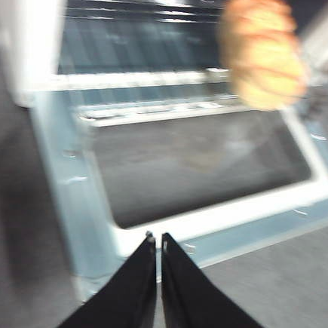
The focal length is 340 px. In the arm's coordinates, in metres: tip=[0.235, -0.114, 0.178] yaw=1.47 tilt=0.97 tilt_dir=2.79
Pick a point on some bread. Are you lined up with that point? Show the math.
Bread: at (263, 52)
Going straight down, the gripper lands at: (91, 302)
Gap right in the image ≈ 0.102 m
Gap up in the image ≈ 0.175 m
Image right, in the arm's axes = (cos(yaw), sin(yaw)) = (cos(1.47), sin(1.47)) = (0.101, 0.995)
Image up, in the arm's axes = (-sin(yaw), cos(yaw)) = (-0.995, 0.101)
Move = gap right × image right + gap up × image up = 0.102 × (0.101, 0.995) + 0.175 × (-0.995, 0.101) = (-0.164, 0.119) m
Goal = tip + move = (0.235, -0.114) + (-0.164, 0.119) = (0.071, 0.005) m
Distance to move = √((-0.164)² + 0.119²) = 0.203 m
Lined up (within 0.02 m)? 0.203 ≥ 0.02, so no
